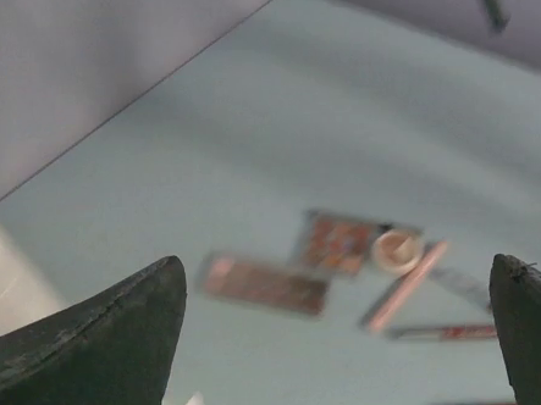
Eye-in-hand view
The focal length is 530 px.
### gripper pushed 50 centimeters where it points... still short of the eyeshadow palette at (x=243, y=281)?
no

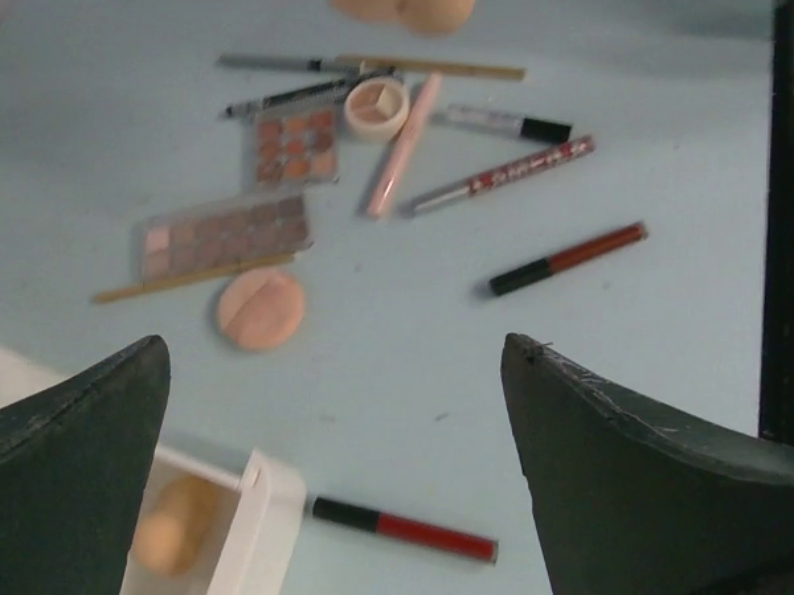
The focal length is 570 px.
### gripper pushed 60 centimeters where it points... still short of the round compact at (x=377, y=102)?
no

